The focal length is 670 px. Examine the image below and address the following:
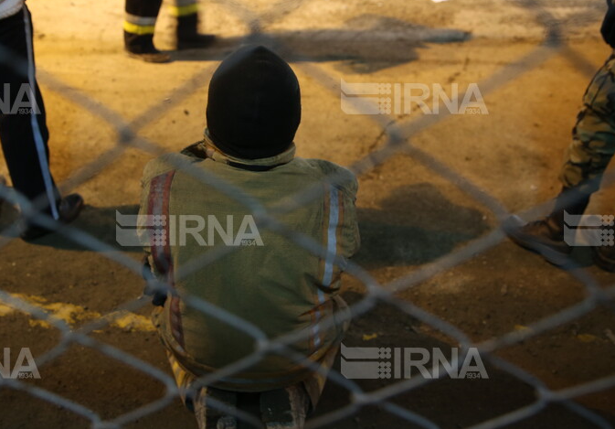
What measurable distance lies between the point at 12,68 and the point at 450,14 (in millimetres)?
3664

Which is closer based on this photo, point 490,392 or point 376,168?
point 490,392

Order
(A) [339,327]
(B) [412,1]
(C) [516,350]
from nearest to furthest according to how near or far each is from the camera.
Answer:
1. (A) [339,327]
2. (C) [516,350]
3. (B) [412,1]

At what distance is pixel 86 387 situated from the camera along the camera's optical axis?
228 cm

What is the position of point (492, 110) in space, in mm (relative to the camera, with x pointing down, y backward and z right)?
(-606, -3993, 1069)

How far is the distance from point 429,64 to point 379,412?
9.15 ft

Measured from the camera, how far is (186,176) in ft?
5.30

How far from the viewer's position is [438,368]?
2.45 metres

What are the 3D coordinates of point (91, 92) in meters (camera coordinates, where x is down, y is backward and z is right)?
(-0.73, -3.94, -1.29)

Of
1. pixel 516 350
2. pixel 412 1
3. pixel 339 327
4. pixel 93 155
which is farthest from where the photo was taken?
pixel 412 1

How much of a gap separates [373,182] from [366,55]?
153 centimetres

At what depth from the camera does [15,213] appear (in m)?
3.06

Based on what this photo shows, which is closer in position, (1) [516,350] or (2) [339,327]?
(2) [339,327]

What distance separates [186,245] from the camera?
165 centimetres

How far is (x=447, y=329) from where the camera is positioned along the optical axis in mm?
2462

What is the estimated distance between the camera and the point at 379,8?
5.31 meters

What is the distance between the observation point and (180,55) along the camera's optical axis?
448 cm

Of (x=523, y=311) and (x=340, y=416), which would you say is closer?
(x=340, y=416)

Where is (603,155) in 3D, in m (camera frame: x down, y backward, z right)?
(-0.24, -2.78, 1.18)

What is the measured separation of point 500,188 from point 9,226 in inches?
92.3

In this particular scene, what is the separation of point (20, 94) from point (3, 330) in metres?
0.91

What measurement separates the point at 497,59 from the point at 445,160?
4.32 feet

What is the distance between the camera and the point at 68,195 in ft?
10.1
